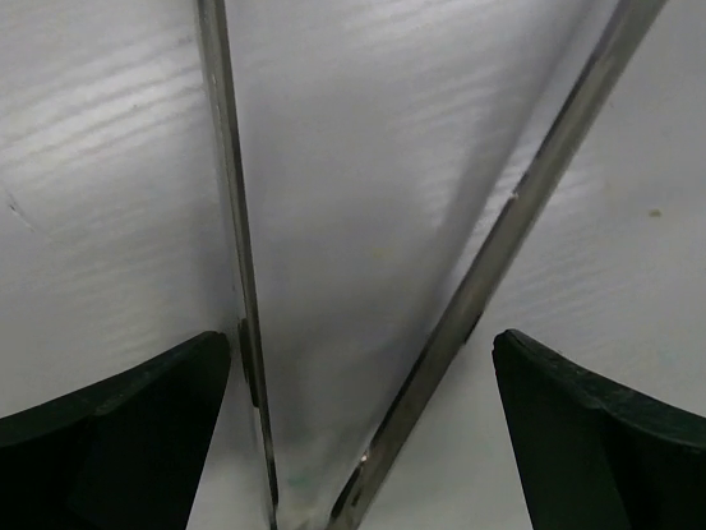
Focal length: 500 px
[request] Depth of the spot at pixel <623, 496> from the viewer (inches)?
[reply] About 2.8 in
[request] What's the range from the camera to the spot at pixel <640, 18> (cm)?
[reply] About 14.1 cm
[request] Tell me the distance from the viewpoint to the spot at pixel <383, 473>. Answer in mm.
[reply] About 174 mm
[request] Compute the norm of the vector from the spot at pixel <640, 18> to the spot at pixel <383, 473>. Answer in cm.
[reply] About 16.5 cm
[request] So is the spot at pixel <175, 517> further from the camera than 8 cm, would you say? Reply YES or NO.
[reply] YES
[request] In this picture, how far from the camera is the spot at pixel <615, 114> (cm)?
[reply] About 14.8 cm
